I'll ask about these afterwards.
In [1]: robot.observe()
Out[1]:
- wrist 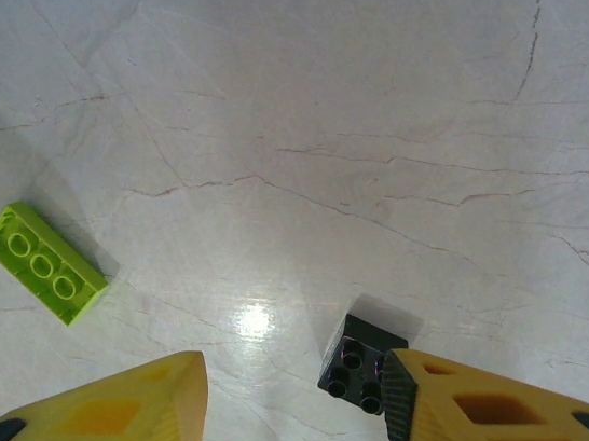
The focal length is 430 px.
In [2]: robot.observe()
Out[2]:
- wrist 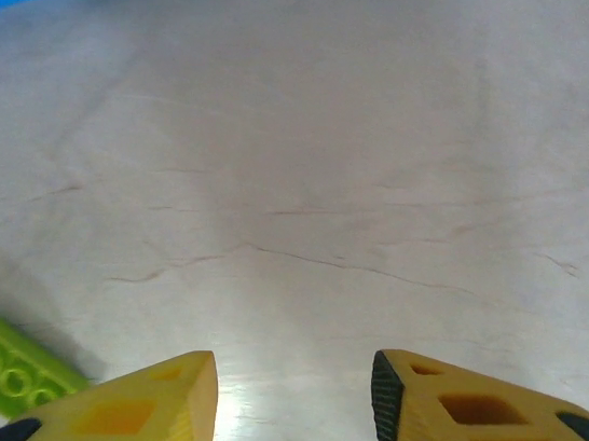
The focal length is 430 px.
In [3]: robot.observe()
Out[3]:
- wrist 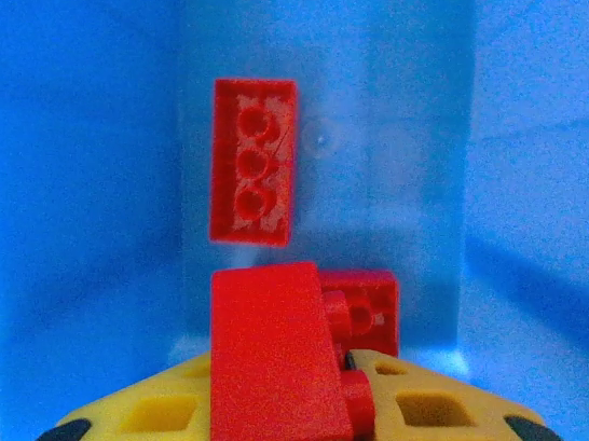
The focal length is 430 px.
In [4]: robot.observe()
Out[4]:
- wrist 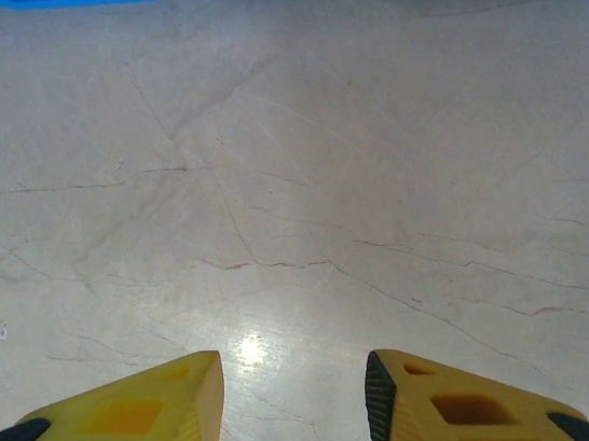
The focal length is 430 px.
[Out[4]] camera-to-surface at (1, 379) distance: 259 mm
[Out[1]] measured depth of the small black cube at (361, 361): 184 mm
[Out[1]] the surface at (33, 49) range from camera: 198 mm
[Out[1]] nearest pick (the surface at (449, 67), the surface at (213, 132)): the surface at (449, 67)
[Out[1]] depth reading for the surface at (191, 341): 225 mm
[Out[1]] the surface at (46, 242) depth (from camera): 210 mm
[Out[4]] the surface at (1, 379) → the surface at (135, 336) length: 105 mm
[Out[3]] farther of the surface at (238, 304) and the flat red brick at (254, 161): the flat red brick at (254, 161)
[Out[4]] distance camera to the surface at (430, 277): 189 mm
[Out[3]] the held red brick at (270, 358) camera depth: 61 mm
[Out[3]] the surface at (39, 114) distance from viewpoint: 101 mm
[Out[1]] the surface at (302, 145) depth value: 186 mm
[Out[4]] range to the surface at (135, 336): 231 mm
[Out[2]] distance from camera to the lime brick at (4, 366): 192 mm
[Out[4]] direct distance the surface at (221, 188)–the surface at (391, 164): 80 mm
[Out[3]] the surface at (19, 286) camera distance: 97 mm
